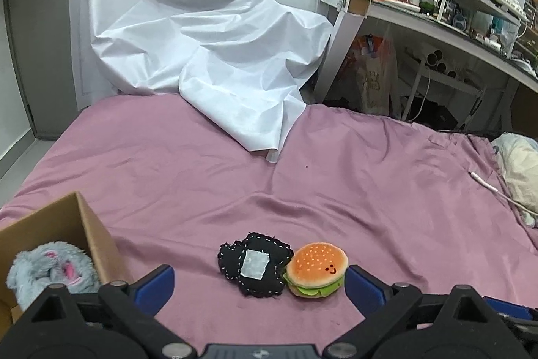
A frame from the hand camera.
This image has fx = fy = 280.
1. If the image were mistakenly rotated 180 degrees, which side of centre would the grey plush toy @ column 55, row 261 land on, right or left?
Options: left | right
right
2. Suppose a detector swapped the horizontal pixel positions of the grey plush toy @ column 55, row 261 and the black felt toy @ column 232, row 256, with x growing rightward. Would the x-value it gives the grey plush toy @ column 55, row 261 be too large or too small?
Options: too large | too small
too large
